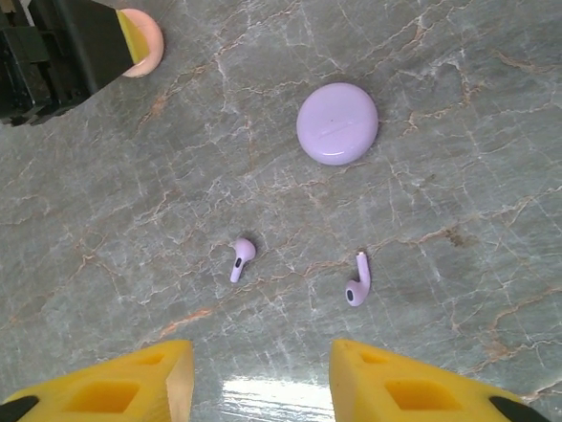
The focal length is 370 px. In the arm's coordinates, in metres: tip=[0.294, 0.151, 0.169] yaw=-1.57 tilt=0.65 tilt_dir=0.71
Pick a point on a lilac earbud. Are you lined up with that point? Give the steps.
Lilac earbud: at (356, 290)
Spot straight below the gripper: (369, 277)
Offset right in the picture: about -0.007 m
Offset up in the picture: about -0.008 m
Picture right, in the arm's axes = (cos(yaw), sin(yaw)) = (cos(-1.57), sin(-1.57)) = (0.001, -1.000)
Picture up, in the arm's axes = (-sin(yaw), cos(yaw)) = (1.000, 0.001)
Move = offset right * picture right + offset up * picture up = -0.007 * (0.001, -1.000) + (-0.008) * (1.000, 0.001) = (-0.008, 0.007) m
Target = tip + move = (0.294, 0.151) + (-0.008, 0.007) = (0.286, 0.158) m
Distance to move = sqrt((-0.008)^2 + 0.007^2) = 0.011 m
Lined up (within 0.02 m)? 0.011 < 0.02, so yes
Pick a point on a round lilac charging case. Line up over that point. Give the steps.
Round lilac charging case: at (337, 117)
Spot straight below the gripper: (369, 277)
Offset right in the picture: about -0.015 m
Offset up in the picture: about 0.096 m
Picture right, in the arm's axes = (cos(yaw), sin(yaw)) = (cos(-1.57), sin(-1.57)) = (0.001, -1.000)
Picture up, in the arm's axes = (-sin(yaw), cos(yaw)) = (1.000, 0.001)
Move = offset right * picture right + offset up * picture up = -0.015 * (0.001, -1.000) + 0.096 * (1.000, 0.001) = (0.096, 0.015) m
Target = tip + move = (0.294, 0.151) + (0.096, 0.015) = (0.390, 0.166) m
Distance to move = sqrt(0.096^2 + 0.015^2) = 0.097 m
Lined up already (within 0.02 m)? 0.097 >= 0.02, so no
